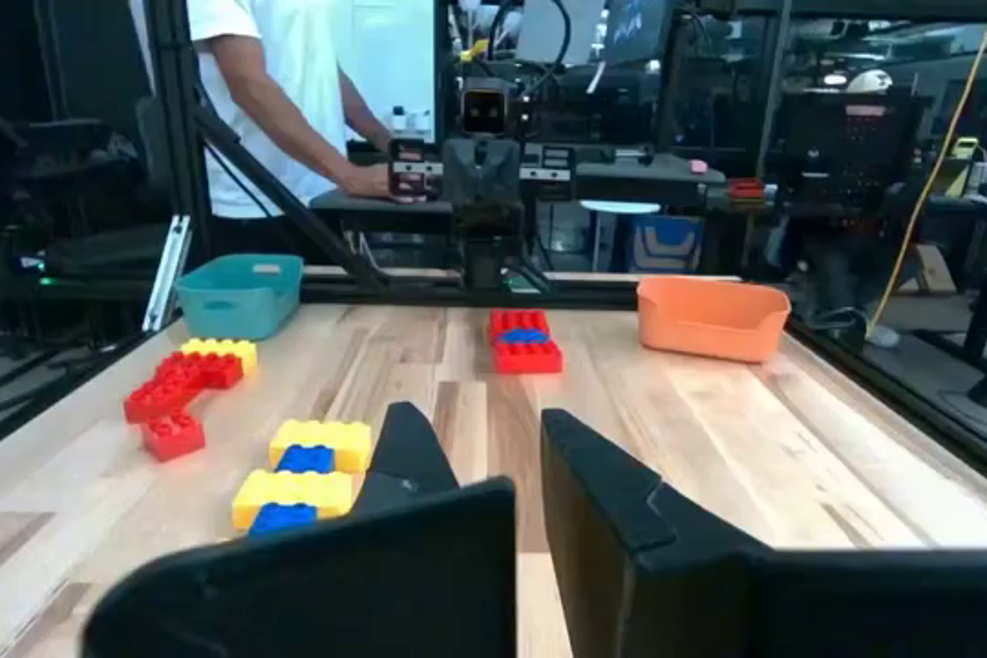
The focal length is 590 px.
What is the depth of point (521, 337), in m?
0.60
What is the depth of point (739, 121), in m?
3.48
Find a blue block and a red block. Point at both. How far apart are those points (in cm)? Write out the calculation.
Blue block: at (282, 512), depth ≈ 33.6 cm
Red block: at (172, 435), depth ≈ 41.3 cm
Gap in the image plane ≈ 10.9 cm
Depth gap = 41.3 − 33.6 = 7.7 cm
Straight-line distance = √(gap in the image plane² + depth gap²) = √(10.9² + 7.7²) = 13.3 cm
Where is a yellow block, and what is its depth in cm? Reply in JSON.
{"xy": [346, 437], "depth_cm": 41.9}
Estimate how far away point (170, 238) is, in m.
0.71
